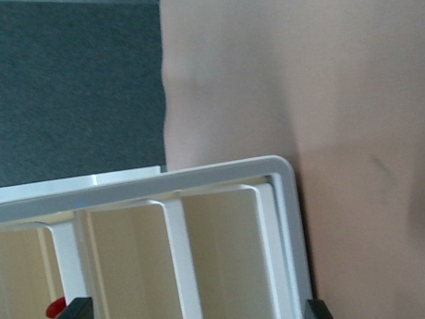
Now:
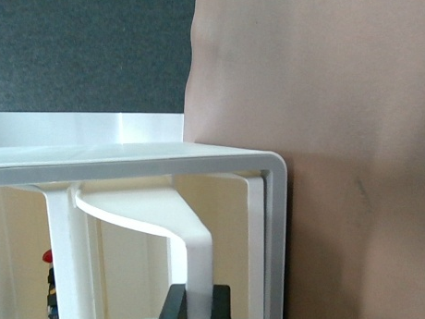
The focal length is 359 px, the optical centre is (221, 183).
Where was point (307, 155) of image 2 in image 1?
[311, 151]
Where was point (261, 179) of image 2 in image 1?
[267, 185]
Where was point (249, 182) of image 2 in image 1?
[257, 189]
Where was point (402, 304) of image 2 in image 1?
out of view
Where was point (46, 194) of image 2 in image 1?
[52, 228]
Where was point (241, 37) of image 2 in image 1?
[218, 62]
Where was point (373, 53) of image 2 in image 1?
[365, 31]
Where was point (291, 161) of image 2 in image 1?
[296, 162]
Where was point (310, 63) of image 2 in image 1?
[299, 62]
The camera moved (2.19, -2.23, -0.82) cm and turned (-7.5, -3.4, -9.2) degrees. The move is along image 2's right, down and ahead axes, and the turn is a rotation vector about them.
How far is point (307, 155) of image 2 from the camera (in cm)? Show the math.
Same point in image 1: (311, 151)
Lens distortion: small
Without the rotation = (311, 151) rotated by (7.5, 3.4, 9.2) degrees = (344, 119)
Disparity in x = 344 - 307 = 37 px
Pixels from centre = 344 - 221 = 123 px
Depth = (focal length × move right - pixels from centre × move ahead) / disparity = (359 × 2.19 - 123 × (-0.82)) / 37 = (786.21 - (-100.86)) / 37 = 887.07 / 37 = 24.0 cm
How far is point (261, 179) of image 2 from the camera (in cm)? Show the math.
Same point in image 1: (267, 185)
Lens distortion: small
Without the rotation = (267, 185) rotated by (7.5, 3.4, 9.2) degrees = (292, 147)
Disparity in y = 147 - 179 = -32 px
Pixels from centre = 147 - 183 = -36 px
Depth = (focal length × move down - pixels from centre × move ahead) / disparity = (359 × (-2.23) - (-36) × (-0.82)) / (-32) = (-800.57 - 29.52) / (-32) = -830.09 / (-32) = 25.9 cm
